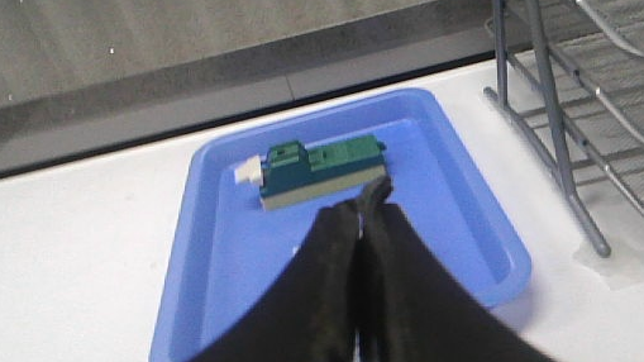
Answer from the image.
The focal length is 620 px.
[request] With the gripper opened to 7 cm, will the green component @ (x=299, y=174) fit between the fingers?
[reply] Yes
